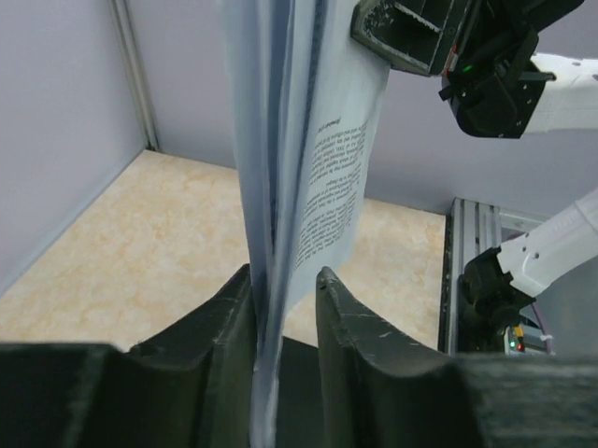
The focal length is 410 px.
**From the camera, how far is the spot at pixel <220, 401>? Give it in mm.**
About 68 millimeters

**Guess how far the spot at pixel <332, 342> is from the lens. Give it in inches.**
About 3.4 inches

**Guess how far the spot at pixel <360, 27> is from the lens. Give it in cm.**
About 19.6 centimeters

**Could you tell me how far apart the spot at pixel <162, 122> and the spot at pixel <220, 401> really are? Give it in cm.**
About 99.5 centimeters

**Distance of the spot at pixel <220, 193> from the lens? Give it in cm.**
About 86.2 centimeters

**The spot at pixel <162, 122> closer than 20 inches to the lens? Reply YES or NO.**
NO

